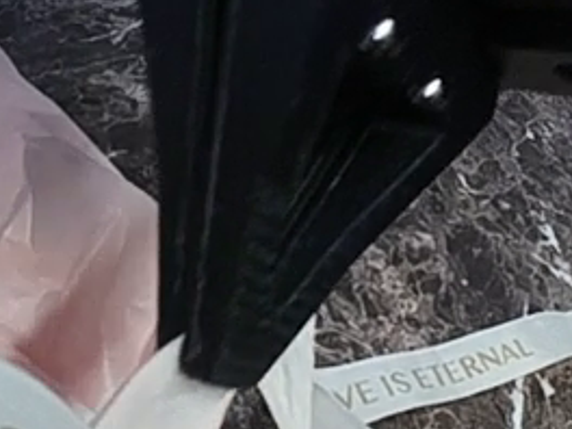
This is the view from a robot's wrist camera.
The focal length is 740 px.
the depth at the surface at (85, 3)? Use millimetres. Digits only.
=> 398
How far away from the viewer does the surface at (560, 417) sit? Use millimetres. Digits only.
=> 287
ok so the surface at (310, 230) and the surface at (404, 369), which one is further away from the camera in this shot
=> surface at (404, 369)
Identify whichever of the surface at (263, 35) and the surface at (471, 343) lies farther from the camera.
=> surface at (471, 343)
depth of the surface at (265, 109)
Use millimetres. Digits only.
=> 112
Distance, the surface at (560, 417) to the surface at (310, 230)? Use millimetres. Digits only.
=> 205
